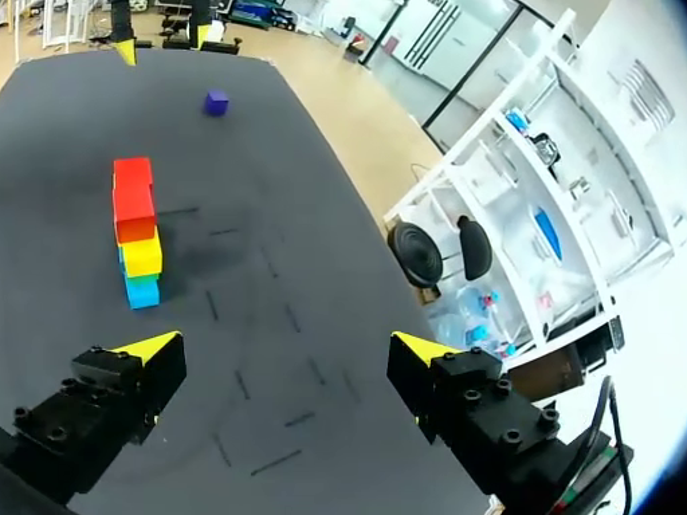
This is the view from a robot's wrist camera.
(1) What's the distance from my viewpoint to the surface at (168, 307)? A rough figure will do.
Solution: 24 cm
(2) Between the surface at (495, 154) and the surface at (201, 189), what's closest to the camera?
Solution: the surface at (201, 189)
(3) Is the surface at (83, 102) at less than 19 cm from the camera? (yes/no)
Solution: no
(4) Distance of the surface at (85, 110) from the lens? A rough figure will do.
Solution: 26 cm
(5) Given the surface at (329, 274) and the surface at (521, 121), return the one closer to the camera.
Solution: the surface at (329, 274)
